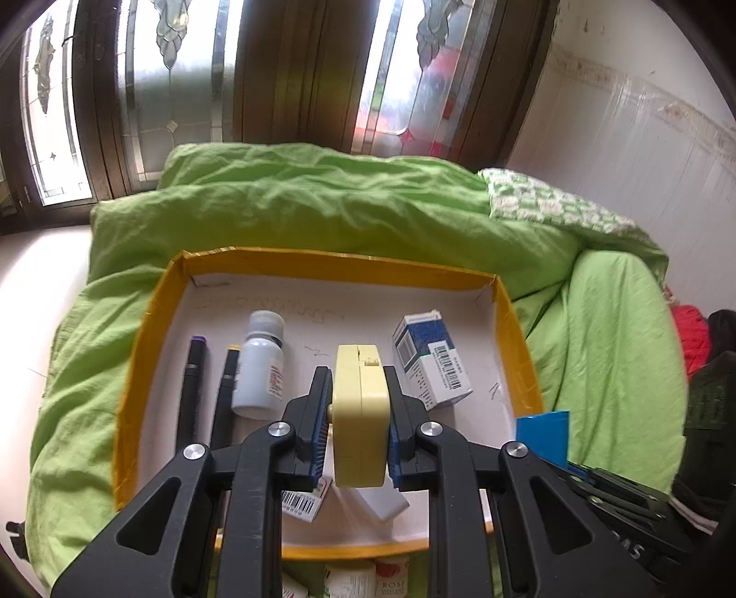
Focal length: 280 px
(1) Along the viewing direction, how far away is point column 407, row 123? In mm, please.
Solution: 815 millimeters
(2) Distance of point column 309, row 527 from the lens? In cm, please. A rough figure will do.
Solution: 15 centimeters
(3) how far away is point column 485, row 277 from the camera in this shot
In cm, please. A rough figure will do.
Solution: 27 centimeters
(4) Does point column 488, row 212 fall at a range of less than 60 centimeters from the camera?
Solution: yes
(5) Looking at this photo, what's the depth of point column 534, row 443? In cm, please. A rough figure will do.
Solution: 12 centimeters
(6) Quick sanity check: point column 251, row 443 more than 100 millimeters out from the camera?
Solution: no
